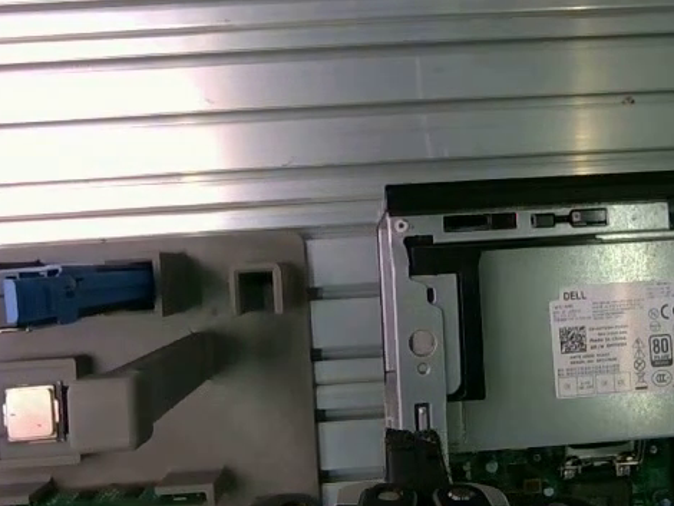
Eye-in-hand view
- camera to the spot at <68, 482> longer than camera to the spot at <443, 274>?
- Yes
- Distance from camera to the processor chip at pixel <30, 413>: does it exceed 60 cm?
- No
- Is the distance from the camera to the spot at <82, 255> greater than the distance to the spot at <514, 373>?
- Yes
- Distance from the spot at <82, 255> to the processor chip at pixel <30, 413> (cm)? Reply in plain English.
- The straight-line distance between the processor chip at pixel <30, 413> and the spot at <82, 255> is 10.0 cm.
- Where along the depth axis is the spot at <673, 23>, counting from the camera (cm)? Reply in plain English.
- The distance from the camera to the spot at <673, 23> is 35.9 cm.
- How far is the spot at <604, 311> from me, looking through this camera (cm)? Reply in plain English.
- The depth of the spot at <604, 311> is 20.9 cm.
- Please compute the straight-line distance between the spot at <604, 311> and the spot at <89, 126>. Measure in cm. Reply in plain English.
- The straight-line distance between the spot at <604, 311> and the spot at <89, 126> is 33.3 cm.
